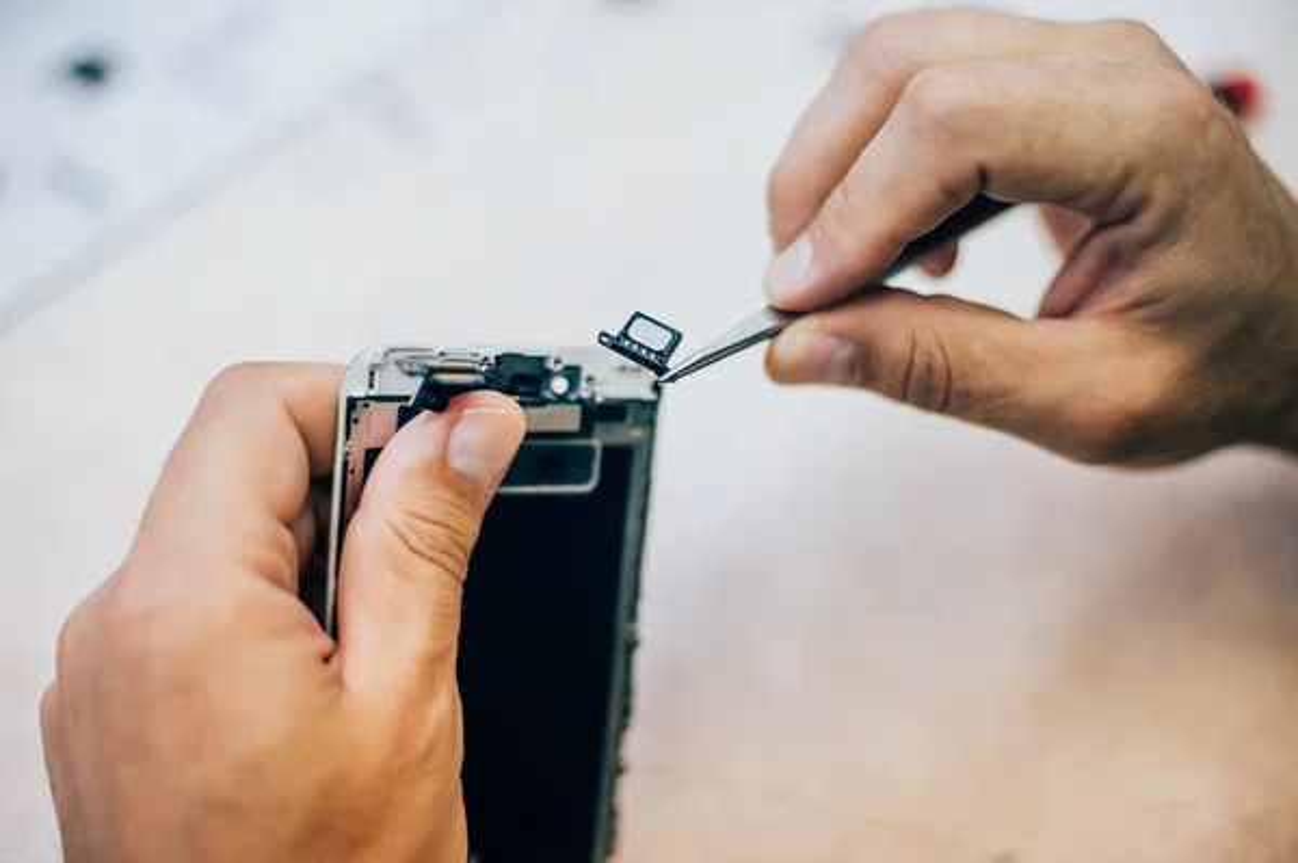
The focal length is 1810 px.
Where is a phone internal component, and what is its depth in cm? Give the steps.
Position in the image: (643, 342)
Opposite edges: (600, 334), (676, 347)
Size in the image = √((676 − 600)² + (347 − 334)²) = 77 px
Physical size ≈ 1.5 cm
Distance from the camera = focal length × physical size ÷ size in the image = 1810 × 1.5 ÷ 77 = 35.3 cm
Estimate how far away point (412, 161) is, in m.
0.491
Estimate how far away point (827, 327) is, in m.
0.375
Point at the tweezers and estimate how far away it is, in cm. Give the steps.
Position in the image: (779, 321)
Opposite edges: (658, 381), (1009, 204)
Size in the image = √((1009 − 658)² + (381 − 204)²) = 393 px
Physical size ≈ 8.3 cm
Distance from the camera = focal length × physical size ÷ size in the image = 1810 × 8.3 ÷ 393 = 38.2 cm
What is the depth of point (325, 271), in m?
0.472
